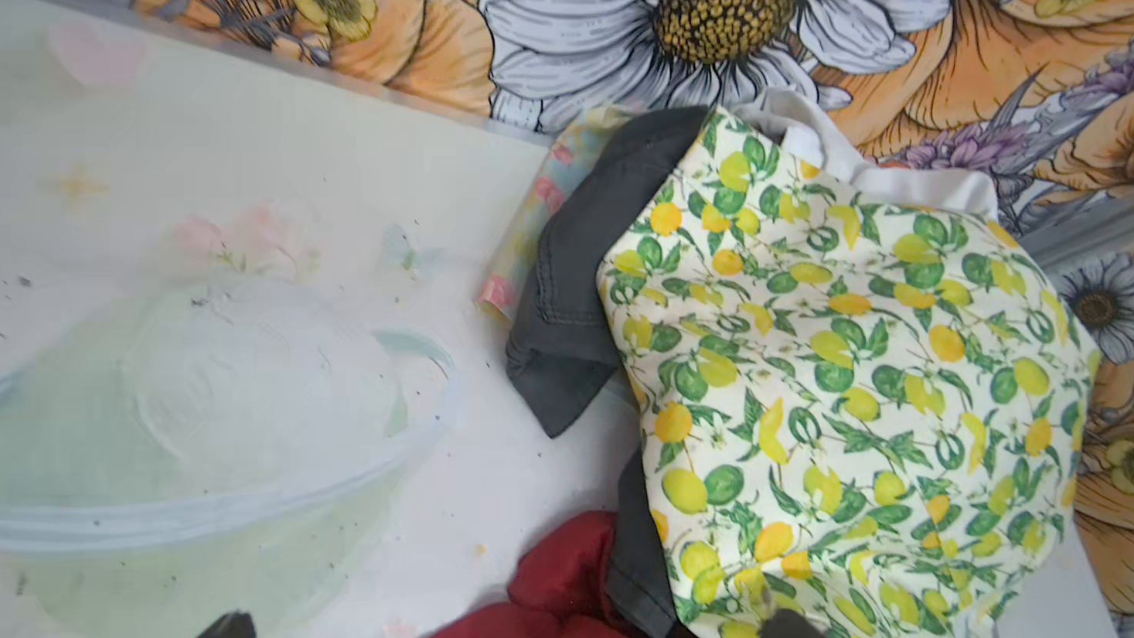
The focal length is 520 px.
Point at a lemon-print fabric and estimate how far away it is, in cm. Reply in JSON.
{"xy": [863, 359], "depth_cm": 30.1}
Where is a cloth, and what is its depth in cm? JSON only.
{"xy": [589, 131], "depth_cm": 46.3}
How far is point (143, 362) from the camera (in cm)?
28.2
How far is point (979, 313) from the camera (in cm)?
31.5
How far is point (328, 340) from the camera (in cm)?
32.3
